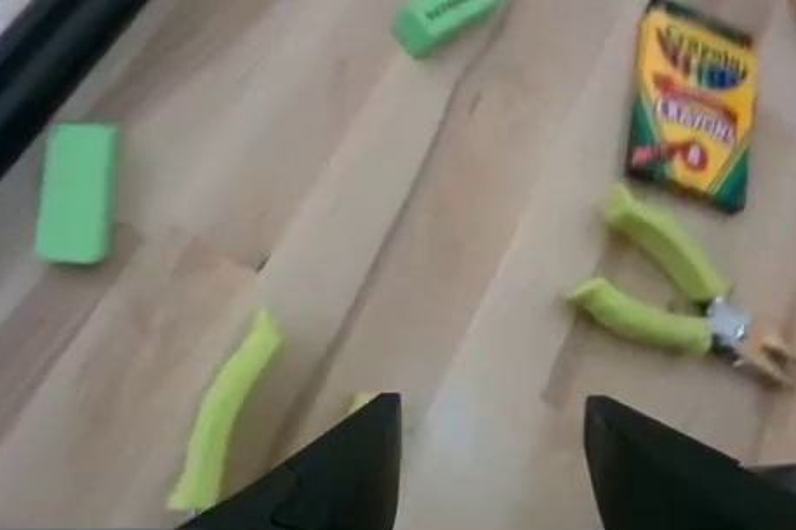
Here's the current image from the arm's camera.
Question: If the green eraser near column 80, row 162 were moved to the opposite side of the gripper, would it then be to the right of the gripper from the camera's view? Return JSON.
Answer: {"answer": "yes"}

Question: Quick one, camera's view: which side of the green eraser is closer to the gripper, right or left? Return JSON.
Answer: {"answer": "right"}

